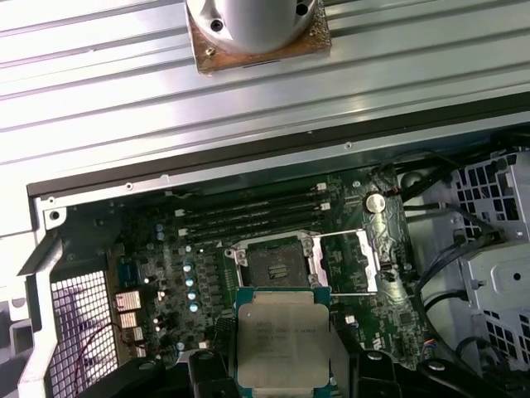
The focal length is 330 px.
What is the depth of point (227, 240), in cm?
34.6
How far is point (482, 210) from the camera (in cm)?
31.6
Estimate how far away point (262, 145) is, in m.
0.201
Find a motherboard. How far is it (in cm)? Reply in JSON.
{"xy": [330, 230], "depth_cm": 34.6}
